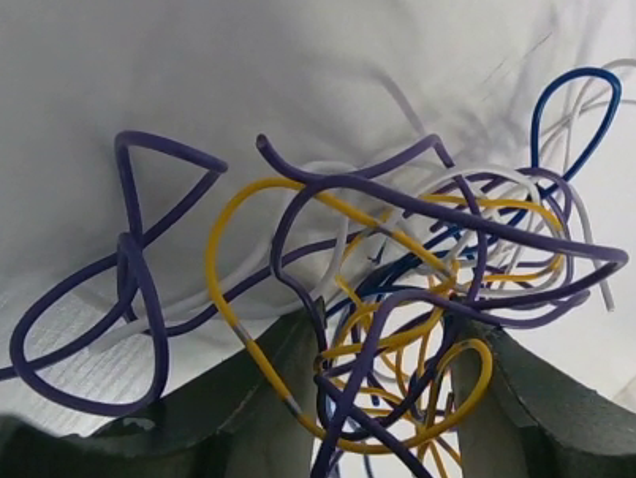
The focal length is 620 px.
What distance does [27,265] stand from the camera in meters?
0.097

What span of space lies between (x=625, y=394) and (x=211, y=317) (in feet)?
1.953

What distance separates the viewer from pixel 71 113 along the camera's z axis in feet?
0.279

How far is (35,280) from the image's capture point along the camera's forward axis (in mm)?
100

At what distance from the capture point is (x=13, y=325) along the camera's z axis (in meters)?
0.104

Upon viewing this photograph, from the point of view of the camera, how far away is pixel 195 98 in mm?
94

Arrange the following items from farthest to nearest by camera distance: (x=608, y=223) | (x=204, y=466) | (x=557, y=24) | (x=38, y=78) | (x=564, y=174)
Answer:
(x=608, y=223)
(x=564, y=174)
(x=557, y=24)
(x=38, y=78)
(x=204, y=466)

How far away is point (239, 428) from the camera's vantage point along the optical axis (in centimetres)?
7.3

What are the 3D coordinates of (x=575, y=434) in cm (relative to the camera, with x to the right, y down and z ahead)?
(2.8, 2.1, 6.5)

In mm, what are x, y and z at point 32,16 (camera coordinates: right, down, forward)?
(-32, -25, 75)

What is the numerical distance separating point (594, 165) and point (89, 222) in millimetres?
151

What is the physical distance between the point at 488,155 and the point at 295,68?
0.066m

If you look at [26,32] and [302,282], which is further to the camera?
[302,282]

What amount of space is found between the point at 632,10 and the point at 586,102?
0.025 metres

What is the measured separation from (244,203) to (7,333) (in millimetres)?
43

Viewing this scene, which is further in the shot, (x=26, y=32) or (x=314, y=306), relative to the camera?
(x=314, y=306)

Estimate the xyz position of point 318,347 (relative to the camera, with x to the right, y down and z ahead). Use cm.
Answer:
(0.0, 2.4, 13.9)

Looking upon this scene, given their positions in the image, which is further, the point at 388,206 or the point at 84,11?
the point at 388,206

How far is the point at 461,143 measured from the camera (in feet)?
0.452

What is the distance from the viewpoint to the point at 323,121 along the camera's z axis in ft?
0.362

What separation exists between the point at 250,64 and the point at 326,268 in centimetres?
5.4

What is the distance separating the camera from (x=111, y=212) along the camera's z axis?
10.0cm

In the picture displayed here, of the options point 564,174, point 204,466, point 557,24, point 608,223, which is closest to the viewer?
point 204,466
